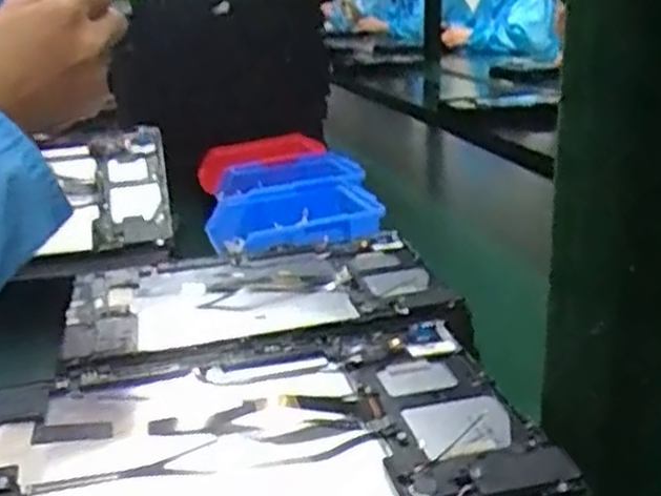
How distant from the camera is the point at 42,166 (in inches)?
19.94

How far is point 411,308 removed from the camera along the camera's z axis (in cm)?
47.8

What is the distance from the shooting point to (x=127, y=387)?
1.217ft

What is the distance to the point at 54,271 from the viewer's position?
0.617 meters

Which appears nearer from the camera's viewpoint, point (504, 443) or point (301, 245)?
point (504, 443)

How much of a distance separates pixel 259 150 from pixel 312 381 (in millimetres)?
554

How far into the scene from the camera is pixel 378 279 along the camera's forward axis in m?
0.533

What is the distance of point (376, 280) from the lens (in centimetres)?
53.2

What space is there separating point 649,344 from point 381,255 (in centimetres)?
26.8

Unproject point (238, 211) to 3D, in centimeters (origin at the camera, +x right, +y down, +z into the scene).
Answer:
(-8.4, -3.3, 71.9)

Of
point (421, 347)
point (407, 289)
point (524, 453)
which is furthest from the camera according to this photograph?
point (407, 289)

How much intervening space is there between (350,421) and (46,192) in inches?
11.41

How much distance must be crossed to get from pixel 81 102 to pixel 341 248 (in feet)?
0.768

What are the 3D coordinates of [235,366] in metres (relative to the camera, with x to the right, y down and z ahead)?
(-0.046, 0.057, 0.384)

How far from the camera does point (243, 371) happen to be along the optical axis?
37.8 centimetres

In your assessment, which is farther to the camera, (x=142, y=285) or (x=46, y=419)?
(x=142, y=285)

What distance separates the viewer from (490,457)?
30.0 centimetres

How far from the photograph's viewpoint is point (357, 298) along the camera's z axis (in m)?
0.499

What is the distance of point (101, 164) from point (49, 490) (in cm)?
47.1

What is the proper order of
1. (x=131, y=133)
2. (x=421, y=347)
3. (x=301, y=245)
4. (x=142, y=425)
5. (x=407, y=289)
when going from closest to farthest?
(x=142, y=425), (x=421, y=347), (x=407, y=289), (x=301, y=245), (x=131, y=133)

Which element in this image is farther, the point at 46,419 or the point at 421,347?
the point at 421,347

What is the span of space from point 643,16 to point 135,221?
1.661 ft

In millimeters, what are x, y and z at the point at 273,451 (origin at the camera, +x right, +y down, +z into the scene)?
(-23, 82, 323)
